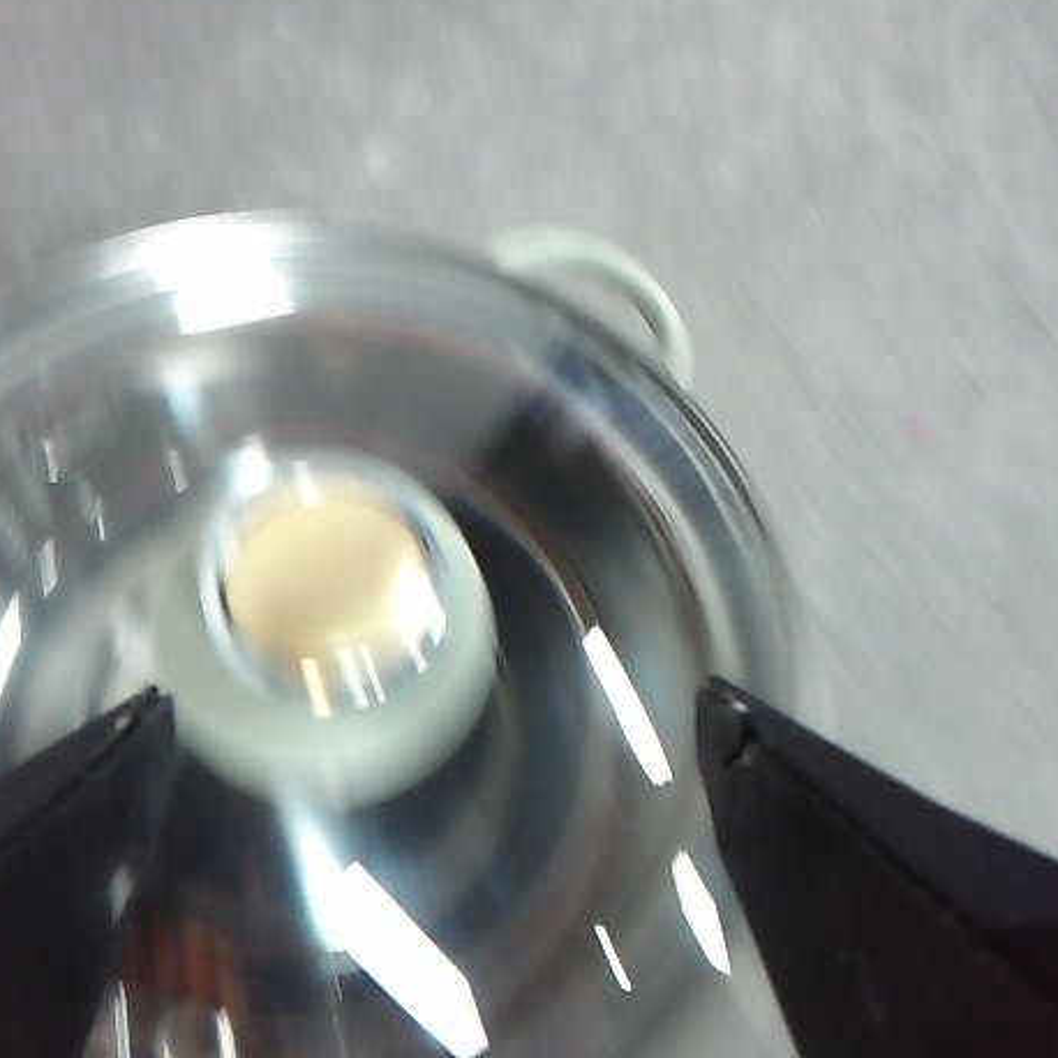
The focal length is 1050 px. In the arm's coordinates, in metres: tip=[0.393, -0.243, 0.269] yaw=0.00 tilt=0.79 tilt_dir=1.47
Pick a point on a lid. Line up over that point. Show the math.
Lid: at (338, 486)
Spot straight below the gripper: (363, 887)
Gap right in the picture ≈ -0.013 m
Gap up in the picture ≈ 0.059 m
Picture right, in the arm's axes = (cos(yaw), sin(yaw)) = (cos(0.00), sin(0.00)) = (1.000, 0.000)
Picture up, in the arm's axes = (-sin(yaw), cos(yaw)) = (0.000, 1.000)
Move = gap right * picture right + gap up * picture up = -0.013 * (1.000, 0.000) + 0.059 * (0.000, 1.000) = (-0.013, 0.059) m
Target = tip + move = (0.393, -0.243) + (-0.013, 0.059) = (0.380, -0.184) m
Distance to move = sqrt((-0.013)^2 + 0.059^2) = 0.060 m
Already lined up (within 0.02 m)? 0.060 >= 0.02, so no
